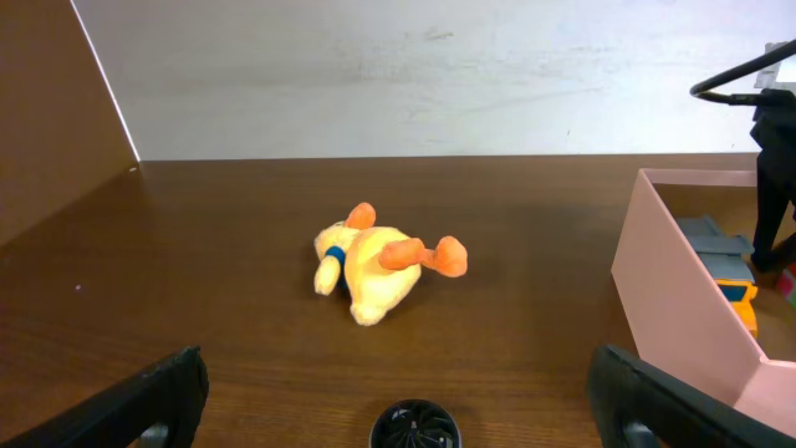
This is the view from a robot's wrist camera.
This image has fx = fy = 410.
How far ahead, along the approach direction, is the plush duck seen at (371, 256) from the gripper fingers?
20.4 centimetres
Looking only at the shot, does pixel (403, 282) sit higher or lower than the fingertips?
higher
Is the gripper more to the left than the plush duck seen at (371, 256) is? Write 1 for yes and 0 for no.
0
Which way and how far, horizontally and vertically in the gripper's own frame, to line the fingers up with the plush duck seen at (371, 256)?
left 2.2 centimetres and down 9.1 centimetres
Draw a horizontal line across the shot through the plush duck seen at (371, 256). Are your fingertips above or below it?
below
